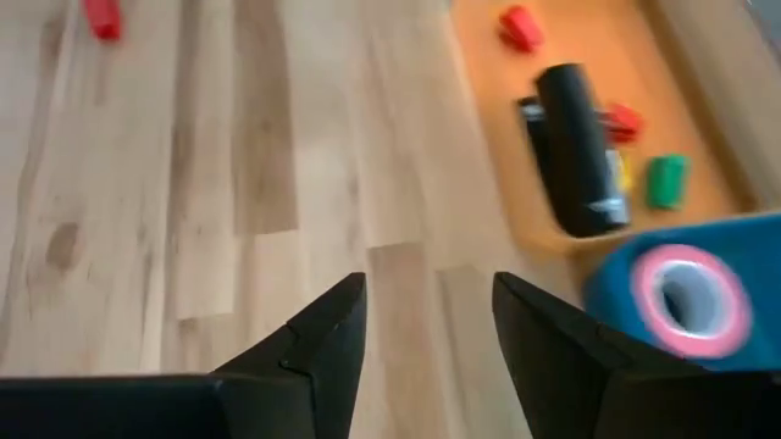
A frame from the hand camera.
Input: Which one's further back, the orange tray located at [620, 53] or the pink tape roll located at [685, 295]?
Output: The orange tray
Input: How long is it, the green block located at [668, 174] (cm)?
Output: Around 3.7 cm
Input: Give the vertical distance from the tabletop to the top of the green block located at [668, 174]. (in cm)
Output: Around 2.9 cm
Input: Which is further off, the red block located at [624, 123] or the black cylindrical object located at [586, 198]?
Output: The red block
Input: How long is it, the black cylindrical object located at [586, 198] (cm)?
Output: Around 11.5 cm
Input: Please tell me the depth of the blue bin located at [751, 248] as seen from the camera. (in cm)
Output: Around 25.3 cm
